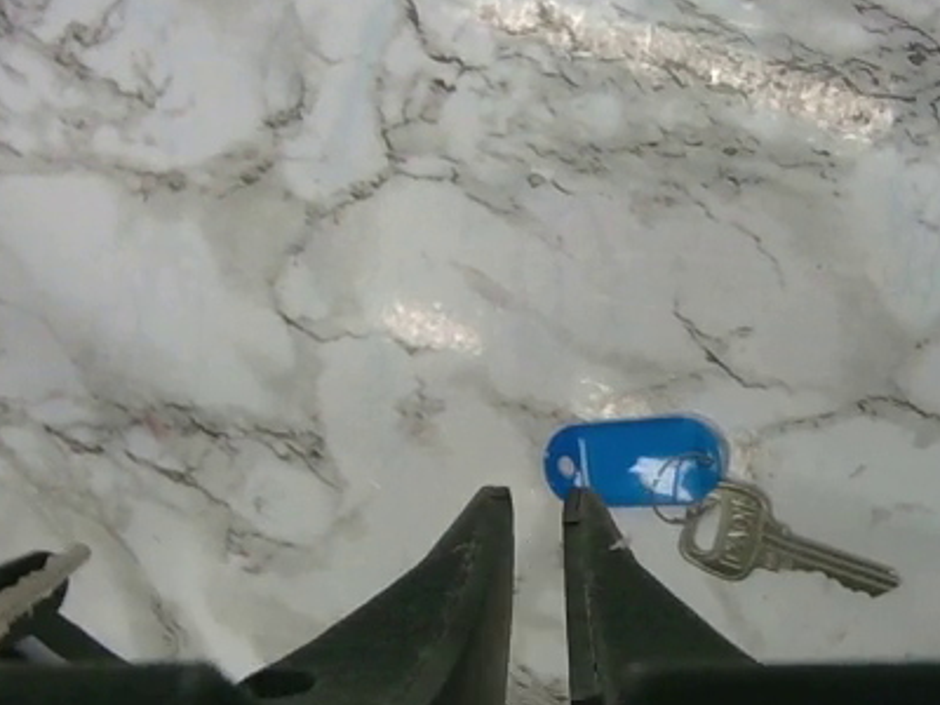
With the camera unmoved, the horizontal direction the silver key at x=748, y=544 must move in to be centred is left.
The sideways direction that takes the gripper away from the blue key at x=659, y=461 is left.
